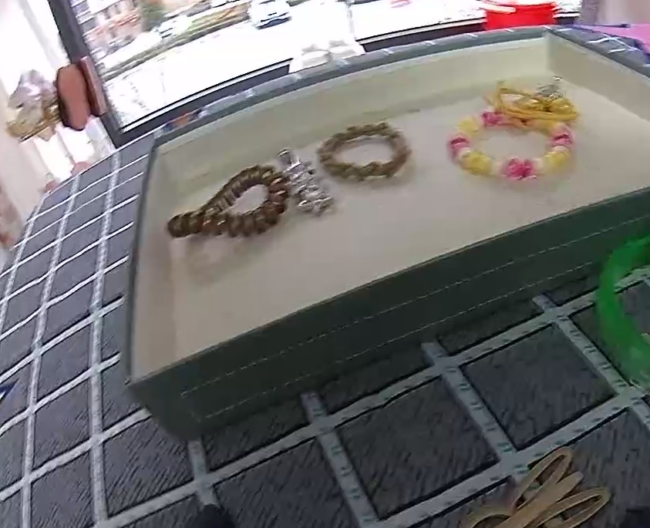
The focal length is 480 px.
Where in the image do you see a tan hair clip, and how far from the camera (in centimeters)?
(513, 526), 9.8 centimeters

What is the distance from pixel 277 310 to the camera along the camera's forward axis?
0.180 m

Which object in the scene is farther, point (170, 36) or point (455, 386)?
point (170, 36)

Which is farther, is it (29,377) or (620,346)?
(29,377)

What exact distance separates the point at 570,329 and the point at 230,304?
129 mm

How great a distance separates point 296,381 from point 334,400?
14 mm

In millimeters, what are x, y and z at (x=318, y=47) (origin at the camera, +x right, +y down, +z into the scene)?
(-65, -862, 1755)

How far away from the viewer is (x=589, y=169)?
0.673 ft

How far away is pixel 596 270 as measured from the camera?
0.506 ft

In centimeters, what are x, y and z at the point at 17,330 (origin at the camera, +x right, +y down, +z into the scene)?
(-19.1, 2.6, 24.7)

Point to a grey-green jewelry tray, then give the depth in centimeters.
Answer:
[421,304], 14.0 centimeters

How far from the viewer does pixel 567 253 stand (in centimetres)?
14.4

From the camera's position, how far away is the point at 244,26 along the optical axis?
5.983 feet

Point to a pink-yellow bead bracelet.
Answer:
[510,149]

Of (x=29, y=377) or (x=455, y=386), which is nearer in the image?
(x=455, y=386)

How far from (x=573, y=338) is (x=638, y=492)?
5.6 cm

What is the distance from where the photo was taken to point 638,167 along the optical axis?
0.659 ft

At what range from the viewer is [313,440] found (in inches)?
5.40

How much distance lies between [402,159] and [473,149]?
0.035 m

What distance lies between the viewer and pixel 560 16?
182.3 cm
